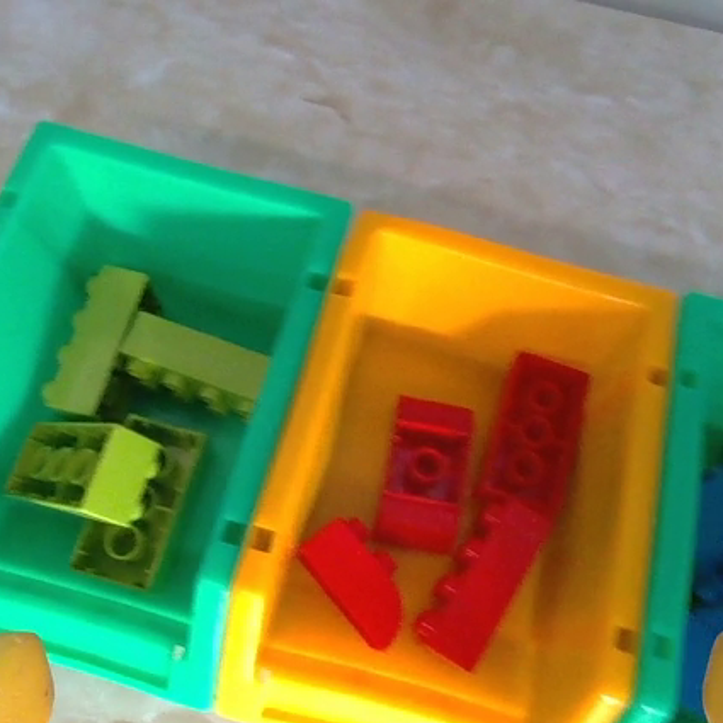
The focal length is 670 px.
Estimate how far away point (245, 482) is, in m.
0.207
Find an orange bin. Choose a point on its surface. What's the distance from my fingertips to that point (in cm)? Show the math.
Where the fingertips would meet: at (380, 668), depth ≈ 9.3 cm
Orange bin: at (431, 310), depth ≈ 27.7 cm
Forward = object depth - fingertip depth = 27.7 - 9.3 = 18.4 cm
Right of the fingertips ≈ 2.2 cm
Down from the fingertips ≈ -7.9 cm
Distance = sqrt(forward^2 + right^2 + down^2) = sqrt(18.4^2 + 2.2^2 + (-7.9)^2) = 20.1 cm
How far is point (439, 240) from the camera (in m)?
0.239
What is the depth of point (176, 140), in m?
0.338
